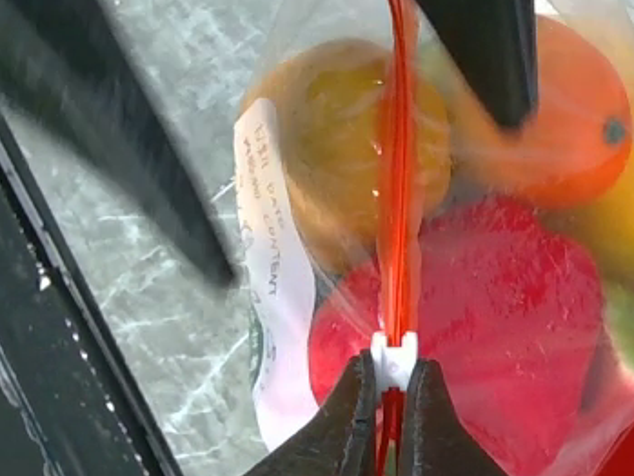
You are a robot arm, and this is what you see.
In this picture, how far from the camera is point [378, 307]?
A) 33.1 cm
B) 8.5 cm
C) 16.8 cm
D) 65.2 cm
C) 16.8 cm
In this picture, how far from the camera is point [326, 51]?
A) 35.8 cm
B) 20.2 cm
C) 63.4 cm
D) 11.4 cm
B) 20.2 cm
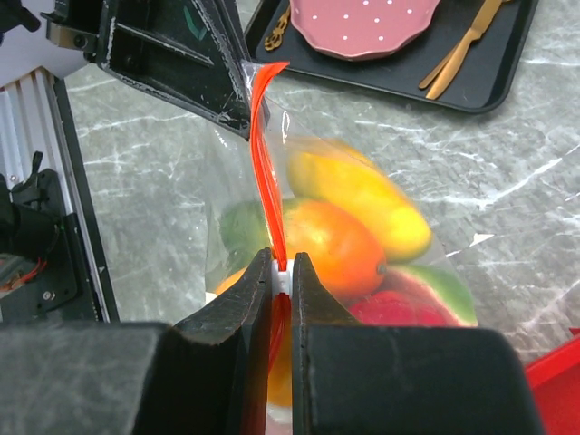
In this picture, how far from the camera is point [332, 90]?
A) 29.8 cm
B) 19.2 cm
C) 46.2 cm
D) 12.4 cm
C) 46.2 cm
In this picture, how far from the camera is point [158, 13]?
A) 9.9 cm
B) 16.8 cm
B) 16.8 cm
